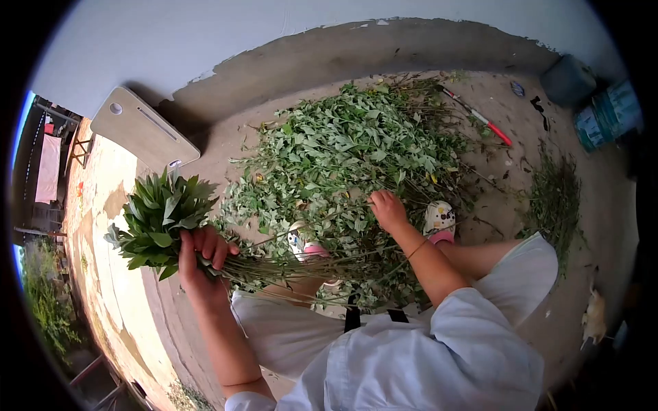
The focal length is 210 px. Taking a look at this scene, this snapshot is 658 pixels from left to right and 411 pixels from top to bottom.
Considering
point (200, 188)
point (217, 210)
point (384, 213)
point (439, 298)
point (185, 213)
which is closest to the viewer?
point (185, 213)

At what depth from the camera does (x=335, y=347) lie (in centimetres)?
25.0

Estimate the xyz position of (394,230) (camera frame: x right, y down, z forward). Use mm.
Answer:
(141, 67, 465)

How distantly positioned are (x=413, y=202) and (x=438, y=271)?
1.277 ft

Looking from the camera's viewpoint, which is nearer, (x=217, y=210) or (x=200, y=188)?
(x=200, y=188)

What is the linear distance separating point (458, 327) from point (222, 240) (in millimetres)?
308

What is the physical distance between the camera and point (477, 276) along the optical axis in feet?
1.29

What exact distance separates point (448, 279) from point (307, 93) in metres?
0.83

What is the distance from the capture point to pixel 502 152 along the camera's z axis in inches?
25.29

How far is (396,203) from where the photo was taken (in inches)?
19.28

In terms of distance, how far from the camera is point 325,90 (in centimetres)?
79.8

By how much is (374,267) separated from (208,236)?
0.57 meters

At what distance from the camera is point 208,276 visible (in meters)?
0.20

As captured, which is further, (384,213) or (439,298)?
(384,213)

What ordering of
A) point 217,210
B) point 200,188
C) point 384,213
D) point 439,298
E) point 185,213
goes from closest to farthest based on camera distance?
point 185,213 < point 200,188 < point 439,298 < point 384,213 < point 217,210

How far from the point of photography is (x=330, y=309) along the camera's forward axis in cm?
71.6

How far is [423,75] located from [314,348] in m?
1.00

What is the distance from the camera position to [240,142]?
0.82m

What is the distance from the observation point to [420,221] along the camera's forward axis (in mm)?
672

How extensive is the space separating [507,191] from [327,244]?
717 millimetres

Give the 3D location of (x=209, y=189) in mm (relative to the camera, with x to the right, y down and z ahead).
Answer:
(-153, -14, 228)

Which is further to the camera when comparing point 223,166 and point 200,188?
point 223,166

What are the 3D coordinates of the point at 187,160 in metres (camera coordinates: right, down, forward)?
(-0.711, -0.198, 0.832)
